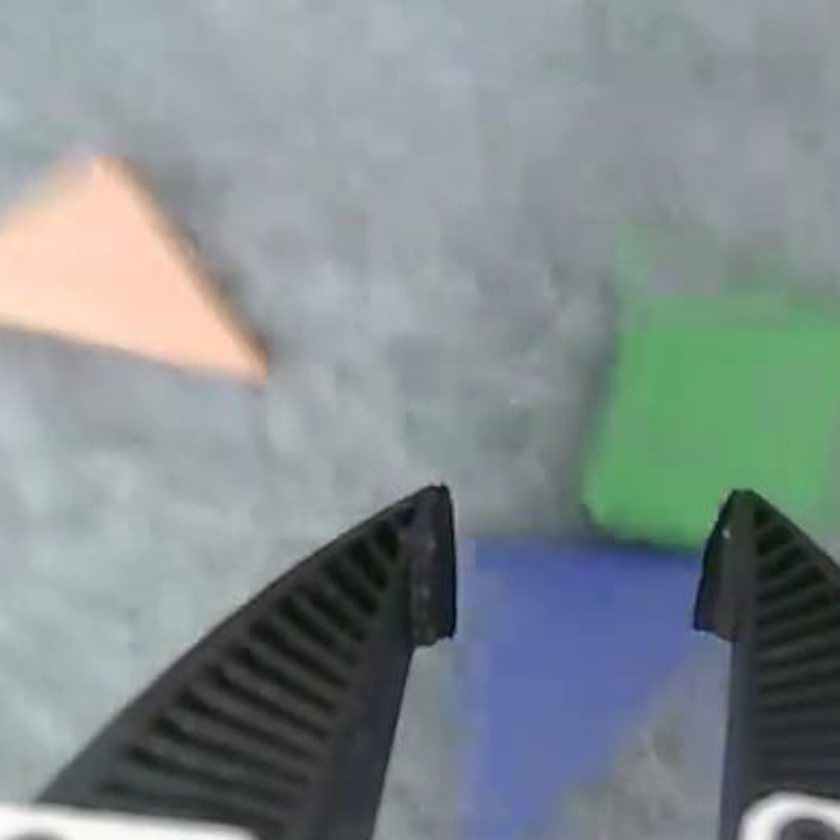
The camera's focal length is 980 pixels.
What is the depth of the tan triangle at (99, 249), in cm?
13.1
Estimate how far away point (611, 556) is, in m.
0.147
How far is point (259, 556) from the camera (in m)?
0.146
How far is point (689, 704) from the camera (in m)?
0.157
